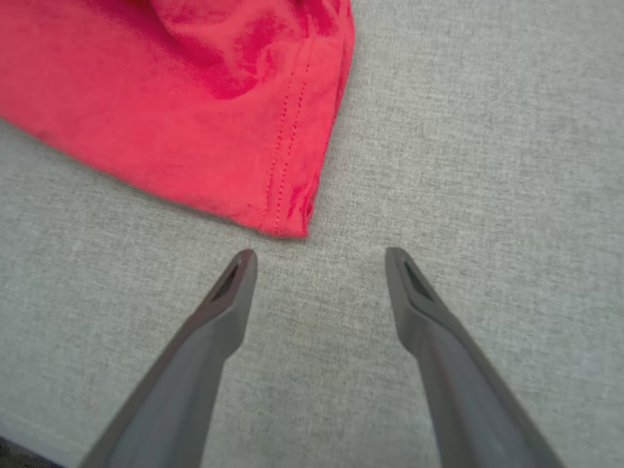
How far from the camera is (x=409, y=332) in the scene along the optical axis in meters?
0.084

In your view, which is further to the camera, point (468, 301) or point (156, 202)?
point (156, 202)

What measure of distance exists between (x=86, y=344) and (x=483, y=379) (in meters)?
0.134

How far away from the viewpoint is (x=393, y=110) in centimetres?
13.4

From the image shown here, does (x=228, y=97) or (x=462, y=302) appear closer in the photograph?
(x=462, y=302)

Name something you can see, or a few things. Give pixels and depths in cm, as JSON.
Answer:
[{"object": "hem", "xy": [288, 194], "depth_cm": 11.7}]

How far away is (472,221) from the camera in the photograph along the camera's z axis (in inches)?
4.62

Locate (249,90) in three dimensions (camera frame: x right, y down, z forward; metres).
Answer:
(-0.025, -0.058, 0.130)

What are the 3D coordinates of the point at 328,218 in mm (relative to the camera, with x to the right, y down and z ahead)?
(6, -6, 123)

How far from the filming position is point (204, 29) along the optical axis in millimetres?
135

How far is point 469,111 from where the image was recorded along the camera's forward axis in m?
0.132

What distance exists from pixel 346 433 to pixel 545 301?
3.13 inches

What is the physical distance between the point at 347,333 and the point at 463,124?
95 millimetres

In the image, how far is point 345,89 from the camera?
140mm

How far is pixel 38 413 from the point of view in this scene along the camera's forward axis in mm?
116

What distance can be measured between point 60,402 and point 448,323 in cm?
14.0

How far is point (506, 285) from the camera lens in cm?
11.0
